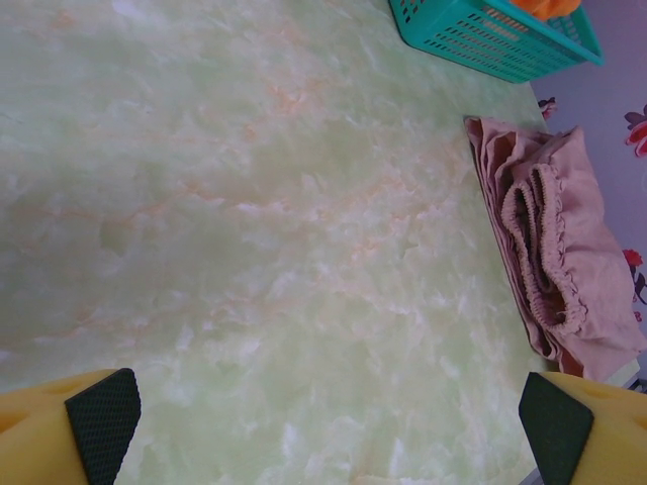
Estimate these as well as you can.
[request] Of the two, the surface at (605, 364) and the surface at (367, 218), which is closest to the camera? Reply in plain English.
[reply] The surface at (367, 218) is in front.
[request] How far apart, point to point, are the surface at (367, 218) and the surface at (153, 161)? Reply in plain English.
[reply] Around 0.167 m, point to point.
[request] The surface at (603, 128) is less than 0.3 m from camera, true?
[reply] No.
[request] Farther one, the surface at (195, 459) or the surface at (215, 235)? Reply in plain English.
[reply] Farther: the surface at (215, 235)
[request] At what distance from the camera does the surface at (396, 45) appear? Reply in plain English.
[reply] I'd say 0.439 m.
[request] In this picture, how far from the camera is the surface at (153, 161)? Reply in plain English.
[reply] 0.234 m, roughly.
